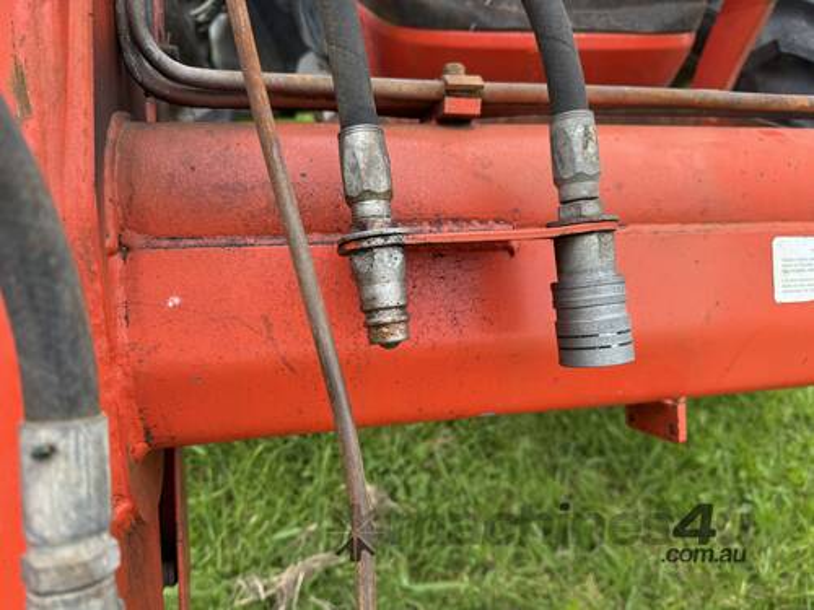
**Question:** I'm curious how wide the metal end cap at [593, 324] is. Give it in metres. Leave out the unit.
**Answer:** 0.040

**Question:** The metal bracket at [472, 236] — real length in metres? Leave out the unit.
**Answer:** 0.136

**Question:** What would the hydraulic hose fitting at [586, 256] measure tip to tip in metres? Leave out the unit.
**Answer:** 0.123

